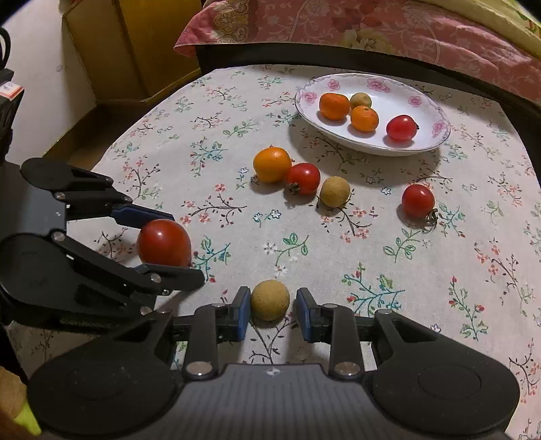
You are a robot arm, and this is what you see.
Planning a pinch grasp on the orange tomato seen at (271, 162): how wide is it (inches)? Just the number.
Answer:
1.3
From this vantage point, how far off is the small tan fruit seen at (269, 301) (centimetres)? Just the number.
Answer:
13.6
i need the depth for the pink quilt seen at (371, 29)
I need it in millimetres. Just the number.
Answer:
273
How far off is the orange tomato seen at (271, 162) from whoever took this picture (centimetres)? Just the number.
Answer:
21.2
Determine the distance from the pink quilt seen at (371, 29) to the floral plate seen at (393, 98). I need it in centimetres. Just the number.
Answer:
13.4
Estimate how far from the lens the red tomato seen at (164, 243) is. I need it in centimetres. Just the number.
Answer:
16.5
